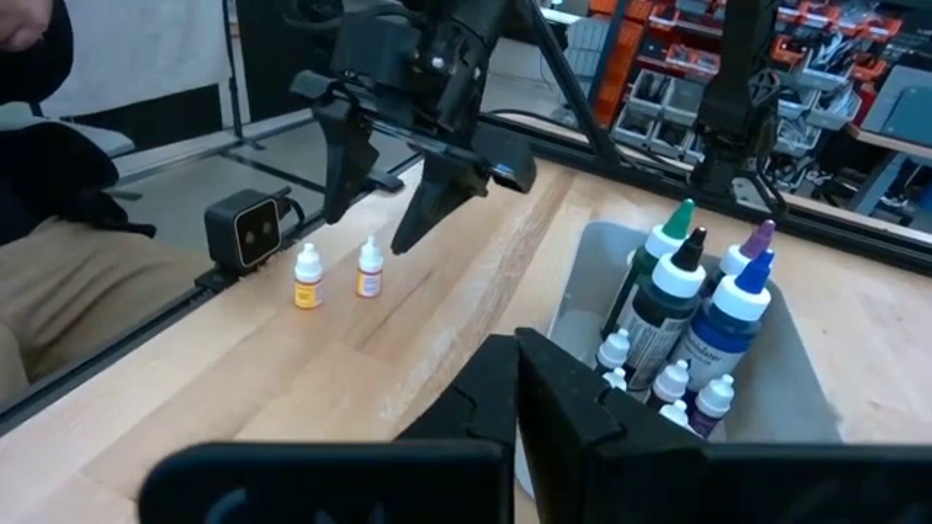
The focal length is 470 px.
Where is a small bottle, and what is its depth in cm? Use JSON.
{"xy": [370, 255], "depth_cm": 33.9}
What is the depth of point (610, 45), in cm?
231.7
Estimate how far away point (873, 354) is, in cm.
41.1
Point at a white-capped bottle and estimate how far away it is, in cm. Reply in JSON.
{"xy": [717, 395], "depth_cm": 27.2}
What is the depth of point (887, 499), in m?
0.036
